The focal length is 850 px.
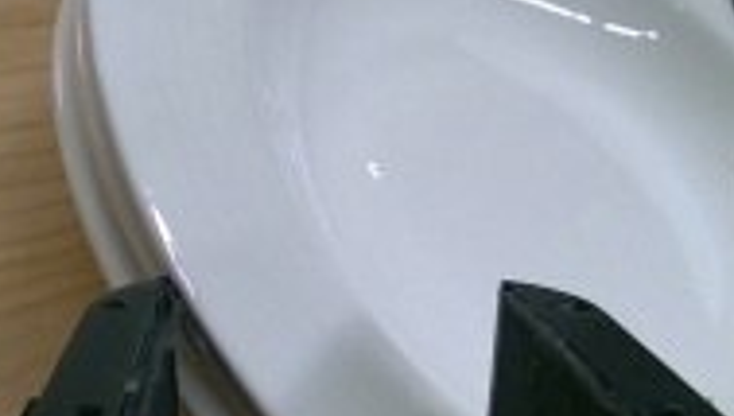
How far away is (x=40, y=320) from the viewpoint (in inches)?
5.68

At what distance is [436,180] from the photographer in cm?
18.7

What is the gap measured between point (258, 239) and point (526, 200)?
0.331 feet

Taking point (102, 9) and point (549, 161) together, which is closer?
point (102, 9)

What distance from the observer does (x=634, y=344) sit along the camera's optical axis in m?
0.086

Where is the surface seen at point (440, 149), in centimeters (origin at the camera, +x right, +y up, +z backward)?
(1.6, 1.2, -19.3)

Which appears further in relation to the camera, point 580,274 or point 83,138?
point 580,274

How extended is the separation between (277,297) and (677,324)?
0.417 feet

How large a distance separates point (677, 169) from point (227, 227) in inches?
5.96

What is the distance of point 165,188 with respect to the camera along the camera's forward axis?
0.342ft

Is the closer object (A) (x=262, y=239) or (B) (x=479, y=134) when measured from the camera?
(A) (x=262, y=239)

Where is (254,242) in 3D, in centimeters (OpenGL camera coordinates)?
(-1.5, -0.5, -11.0)

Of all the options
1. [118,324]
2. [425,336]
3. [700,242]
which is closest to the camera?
[118,324]

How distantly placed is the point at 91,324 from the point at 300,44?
0.340 feet

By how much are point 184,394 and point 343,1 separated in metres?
0.113

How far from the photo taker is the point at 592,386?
78mm

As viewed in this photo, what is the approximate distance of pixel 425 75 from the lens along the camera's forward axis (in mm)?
201

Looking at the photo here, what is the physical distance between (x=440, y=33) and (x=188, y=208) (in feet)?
0.383

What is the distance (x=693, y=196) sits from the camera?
22.3 cm

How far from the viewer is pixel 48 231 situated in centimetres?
15.8

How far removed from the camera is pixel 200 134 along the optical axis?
0.117 m

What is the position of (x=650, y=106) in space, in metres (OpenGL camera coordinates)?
(0.071, 0.025, -0.227)

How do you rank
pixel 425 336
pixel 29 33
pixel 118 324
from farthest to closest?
pixel 29 33 → pixel 425 336 → pixel 118 324
